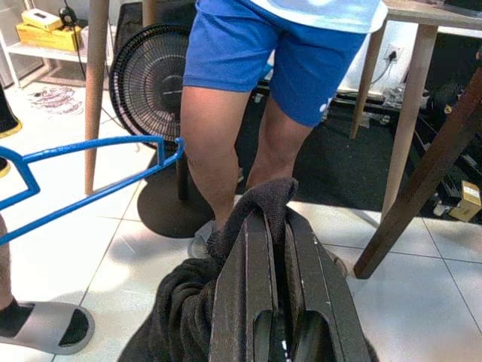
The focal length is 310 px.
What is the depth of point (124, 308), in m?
0.790
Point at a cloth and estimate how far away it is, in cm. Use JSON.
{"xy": [235, 34], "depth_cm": 50.4}
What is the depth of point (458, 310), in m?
0.894
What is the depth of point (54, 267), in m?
0.854
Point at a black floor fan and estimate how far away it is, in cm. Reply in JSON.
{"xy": [147, 67], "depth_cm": 76.2}
